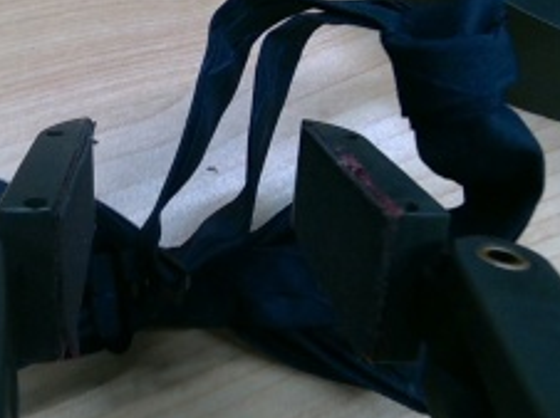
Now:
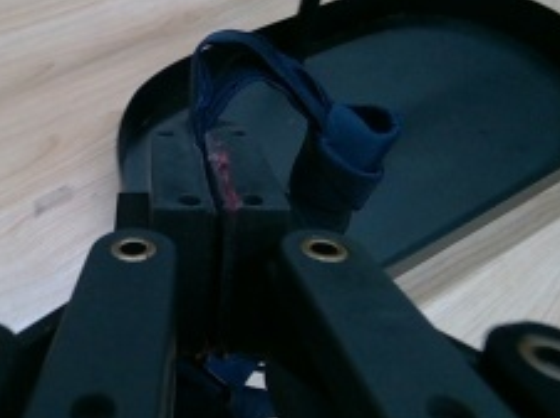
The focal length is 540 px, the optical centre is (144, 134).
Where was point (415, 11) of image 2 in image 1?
out of view
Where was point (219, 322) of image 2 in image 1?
on the gripper
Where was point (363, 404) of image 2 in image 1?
on the gripper
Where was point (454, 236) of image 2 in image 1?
out of view
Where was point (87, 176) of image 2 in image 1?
out of view
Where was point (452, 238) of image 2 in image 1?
out of view
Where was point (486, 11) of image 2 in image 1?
out of view
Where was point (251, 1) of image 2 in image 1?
out of view
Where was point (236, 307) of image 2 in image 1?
on the gripper
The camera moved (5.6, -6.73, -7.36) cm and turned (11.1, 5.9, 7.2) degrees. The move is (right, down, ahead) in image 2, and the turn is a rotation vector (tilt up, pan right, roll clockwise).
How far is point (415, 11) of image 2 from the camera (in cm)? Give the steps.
Match in image 1: out of view, so can't triangulate
Depth ≈ 37.2 cm
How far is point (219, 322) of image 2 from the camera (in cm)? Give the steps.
Match in image 1: it moves with the camera, so can't triangulate
Depth ≈ 8.3 cm
